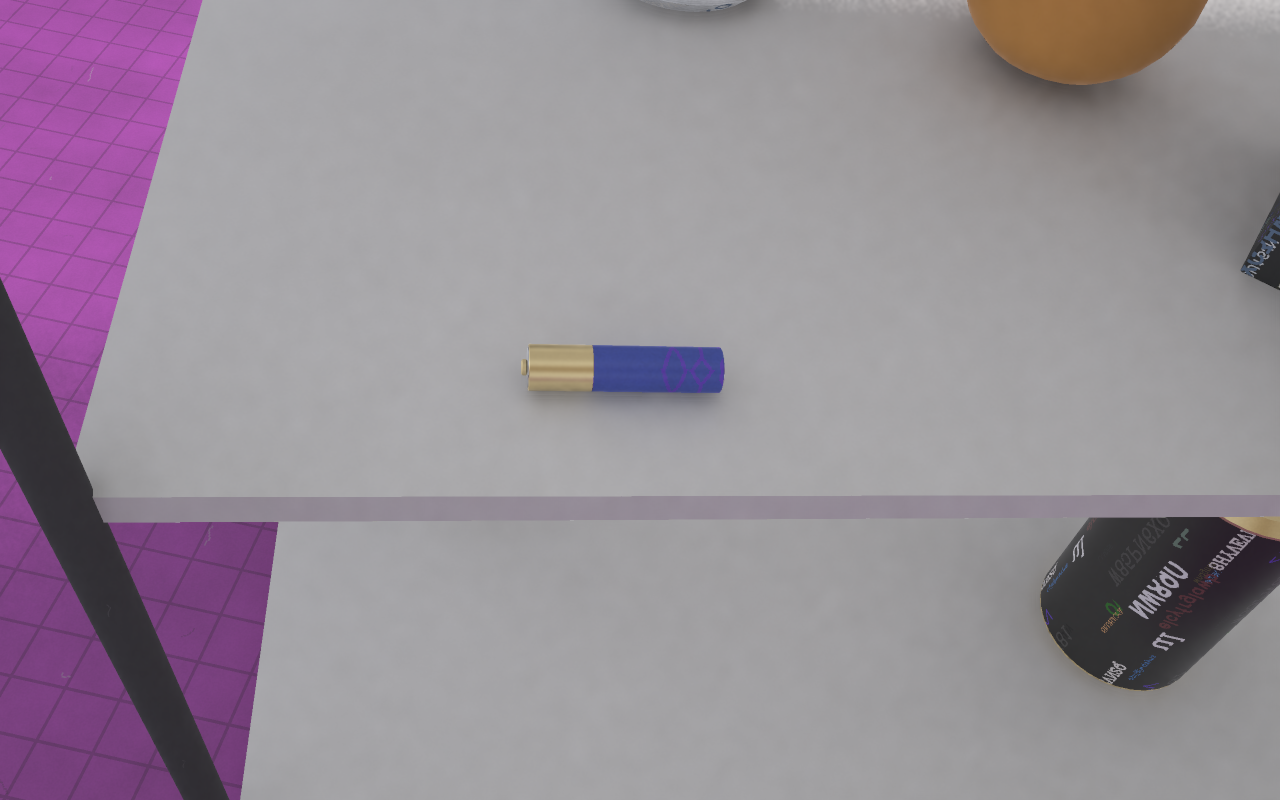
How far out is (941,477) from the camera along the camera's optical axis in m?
0.26

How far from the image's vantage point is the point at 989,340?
28.6 centimetres

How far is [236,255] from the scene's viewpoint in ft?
0.90

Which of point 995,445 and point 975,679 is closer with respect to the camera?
point 995,445

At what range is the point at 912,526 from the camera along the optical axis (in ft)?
1.68

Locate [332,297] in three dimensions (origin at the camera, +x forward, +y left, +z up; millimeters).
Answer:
(270, 72, 24)

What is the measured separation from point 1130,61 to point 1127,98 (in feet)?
0.10

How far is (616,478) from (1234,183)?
21.9 cm

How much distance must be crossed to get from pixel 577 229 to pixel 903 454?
10.0 centimetres

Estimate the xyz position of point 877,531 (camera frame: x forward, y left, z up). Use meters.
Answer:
(0.509, -0.105, -0.058)

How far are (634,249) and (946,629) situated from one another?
26.5cm

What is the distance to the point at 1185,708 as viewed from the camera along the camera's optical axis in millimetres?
470

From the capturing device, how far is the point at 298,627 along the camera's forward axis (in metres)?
0.45

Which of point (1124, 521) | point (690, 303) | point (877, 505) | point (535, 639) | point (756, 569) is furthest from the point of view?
point (756, 569)

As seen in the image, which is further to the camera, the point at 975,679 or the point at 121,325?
the point at 975,679

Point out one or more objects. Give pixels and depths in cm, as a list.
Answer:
- battery [623,368]: 25.4 cm

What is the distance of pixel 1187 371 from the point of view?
287 millimetres

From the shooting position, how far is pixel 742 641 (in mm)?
467
